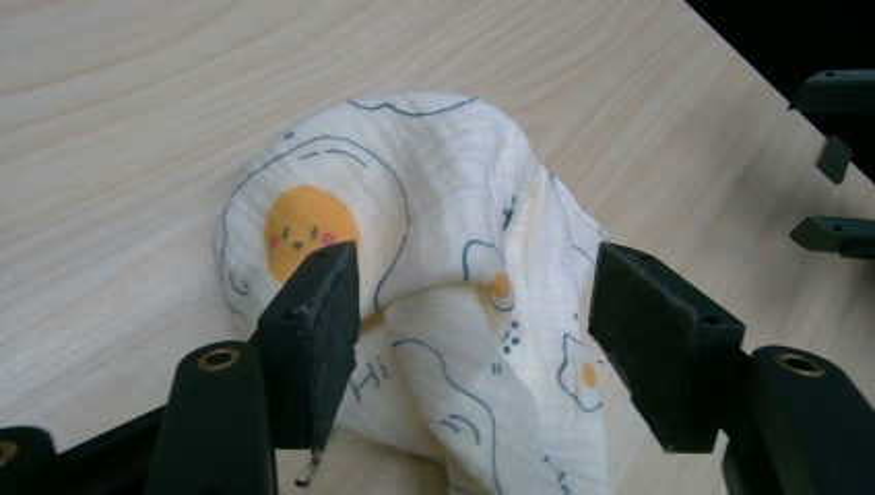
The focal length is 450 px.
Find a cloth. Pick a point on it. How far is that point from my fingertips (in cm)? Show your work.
Where the fingertips would meet: at (475, 277), depth ≈ 11.4 cm
Cloth: at (405, 174), depth ≈ 15.2 cm
Forward = object depth - fingertip depth = 15.2 - 11.4 = 3.8 cm
Right of the fingertips ≈ -2.1 cm
Down from the fingertips ≈ -3.2 cm
Total distance = sqrt(forward^2 + right^2 + down^2) = sqrt(3.8^2 + (-2.1)^2 + (-3.2)^2) = 5.4 cm
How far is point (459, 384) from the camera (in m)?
0.121
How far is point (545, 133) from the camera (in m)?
0.242
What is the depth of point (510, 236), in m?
0.183
